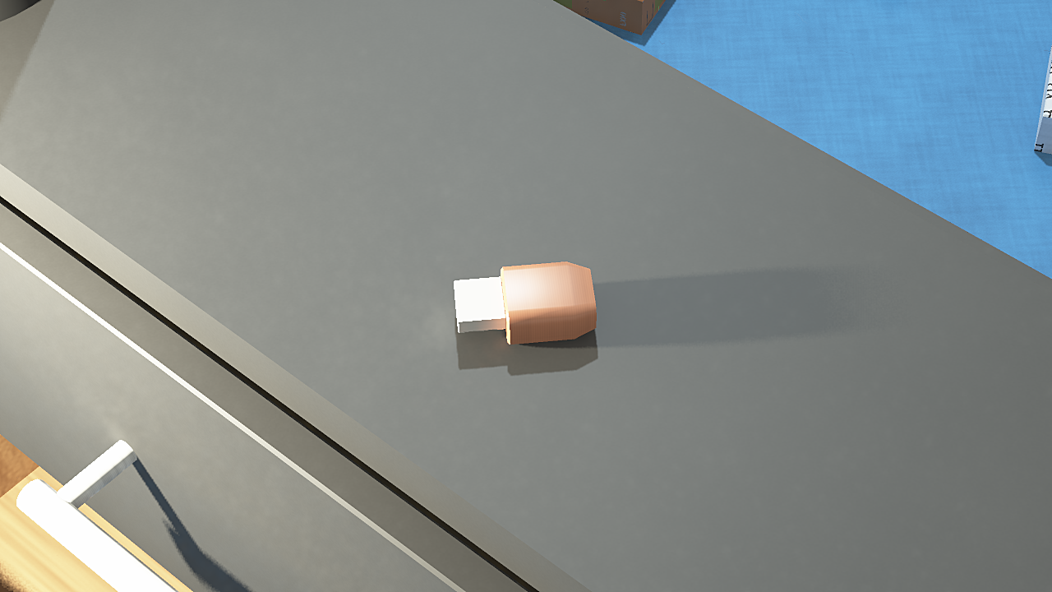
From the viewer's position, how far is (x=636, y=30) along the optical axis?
1066 mm

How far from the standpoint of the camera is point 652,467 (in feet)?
1.59

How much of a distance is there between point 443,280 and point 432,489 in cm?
6.4

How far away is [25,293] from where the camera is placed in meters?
0.57

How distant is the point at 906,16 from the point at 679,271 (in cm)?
59.2

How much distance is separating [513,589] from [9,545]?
41.3cm

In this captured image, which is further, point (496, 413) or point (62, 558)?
point (62, 558)

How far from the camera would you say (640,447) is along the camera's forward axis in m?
0.49

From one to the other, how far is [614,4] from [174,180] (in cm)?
54.4

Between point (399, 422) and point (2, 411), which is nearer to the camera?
point (399, 422)

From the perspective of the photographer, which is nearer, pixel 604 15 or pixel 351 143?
pixel 351 143

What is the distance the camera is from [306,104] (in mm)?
572

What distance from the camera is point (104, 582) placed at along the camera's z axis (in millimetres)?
822

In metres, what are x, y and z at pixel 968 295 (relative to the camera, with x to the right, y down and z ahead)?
(0.118, 0.000, 0.520)

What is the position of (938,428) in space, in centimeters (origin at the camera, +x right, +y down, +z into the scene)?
(10.4, 3.4, 49.2)

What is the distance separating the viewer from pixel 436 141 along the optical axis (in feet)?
1.84

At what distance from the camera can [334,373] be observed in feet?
1.66
